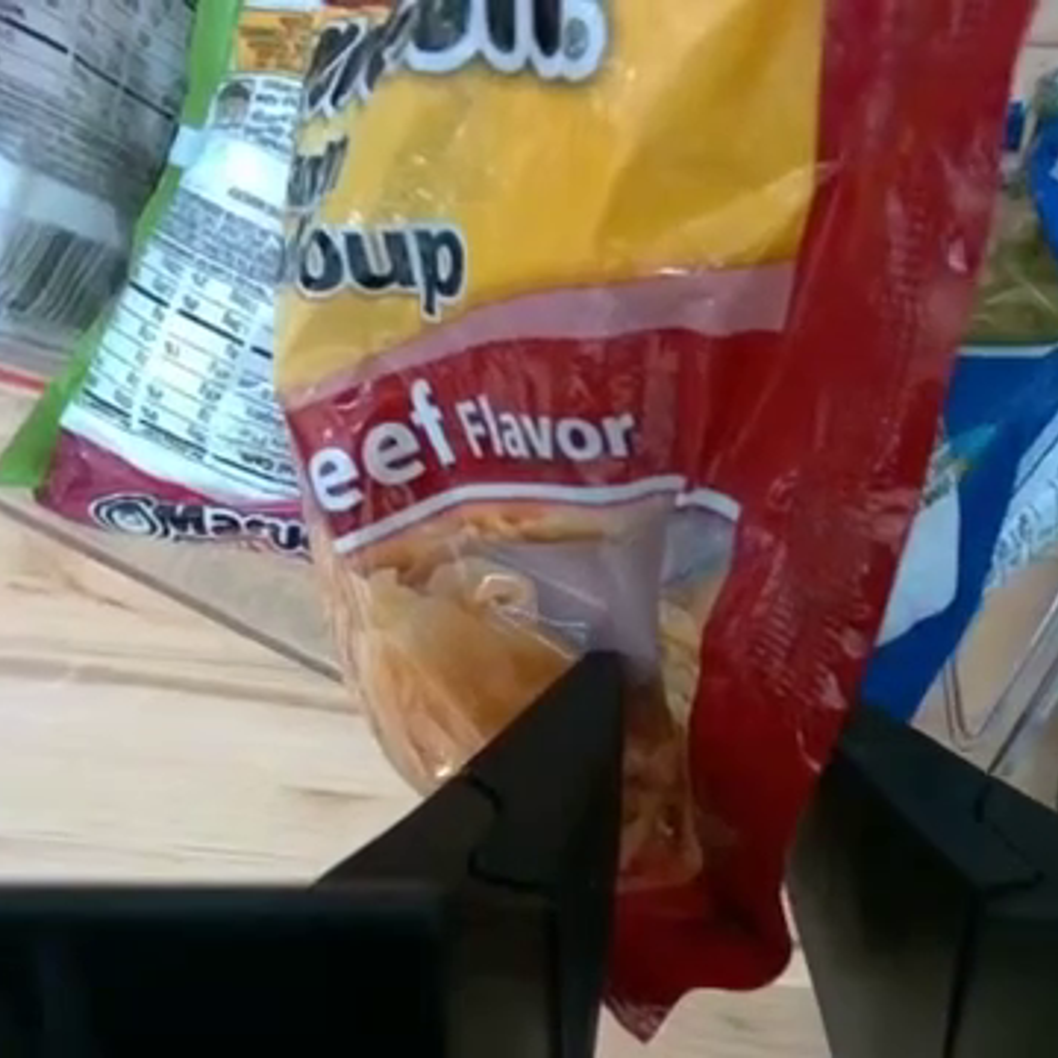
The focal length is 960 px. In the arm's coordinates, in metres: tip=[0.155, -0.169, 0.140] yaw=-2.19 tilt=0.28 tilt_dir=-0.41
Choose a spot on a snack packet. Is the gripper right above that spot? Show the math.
Snack packet: at (639, 221)
Where the gripper would land: (700, 696)
Gap right in the picture ~ -0.007 m
Gap up in the picture ~ 0.049 m
Picture right, in the arm's axes = (cos(yaw), sin(yaw)) = (cos(-2.19), sin(-2.19)) = (-0.580, -0.814)
Picture up, in the arm's axes = (-sin(yaw), cos(yaw)) = (0.814, -0.580)
Move = gap right * picture right + gap up * picture up = -0.007 * (-0.580, -0.814) + 0.049 * (0.814, -0.580) = (0.044, -0.023) m
Goal = tip + move = (0.155, -0.169) + (0.044, -0.023) = (0.199, -0.192) m
Distance to move = sqrt(0.044**2 + (-0.023)**2) = 0.050 m
Lined up (within 0.02 m)? 0.050 >= 0.02, so no
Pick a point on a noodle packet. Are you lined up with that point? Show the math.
Noodle packet: at (148, 451)
Where the gripper would land: (700, 696)
Gap right in the picture ~ -0.104 m
Gap up in the picture ~ 0.028 m
Picture right, in the arm's axes = (cos(yaw), sin(yaw)) = (cos(-2.19), sin(-2.19)) = (-0.580, -0.814)
Picture up, in the arm's axes = (-sin(yaw), cos(yaw)) = (0.814, -0.580)
Move = gap right * picture right + gap up * picture up = -0.104 * (-0.580, -0.814) + 0.028 * (0.814, -0.580) = (0.083, 0.068) m
Goal = tip + move = (0.155, -0.169) + (0.083, 0.068) = (0.238, -0.101) m
Distance to move = sqrt(0.083**2 + 0.068**2) = 0.107 m
Lined up (within 0.02 m)? 0.107 >= 0.02, so no
